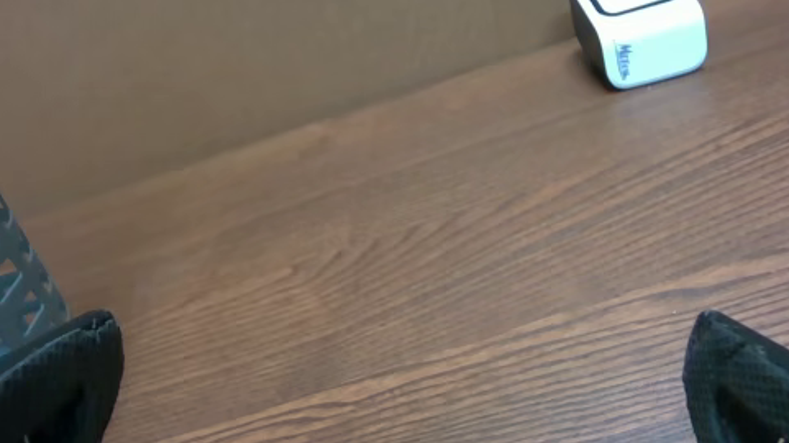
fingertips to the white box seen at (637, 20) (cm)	45
